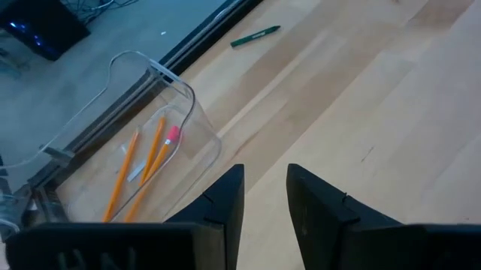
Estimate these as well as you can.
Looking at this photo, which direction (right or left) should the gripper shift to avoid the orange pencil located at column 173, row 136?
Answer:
Right
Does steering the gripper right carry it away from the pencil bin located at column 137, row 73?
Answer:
Yes
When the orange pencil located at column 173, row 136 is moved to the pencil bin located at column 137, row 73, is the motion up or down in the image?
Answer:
Up
